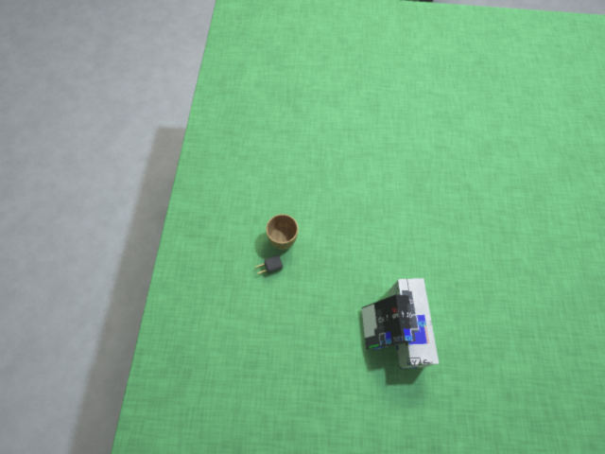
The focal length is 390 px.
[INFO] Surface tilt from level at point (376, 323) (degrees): 65
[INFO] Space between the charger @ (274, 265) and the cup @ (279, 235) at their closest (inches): 0.5
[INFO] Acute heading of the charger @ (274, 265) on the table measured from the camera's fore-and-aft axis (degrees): 65
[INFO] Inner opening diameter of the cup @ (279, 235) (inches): 2.1
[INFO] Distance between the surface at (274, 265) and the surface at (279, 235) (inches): 2.6
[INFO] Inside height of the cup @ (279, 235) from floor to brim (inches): 1.6
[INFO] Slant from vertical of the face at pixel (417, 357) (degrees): 90
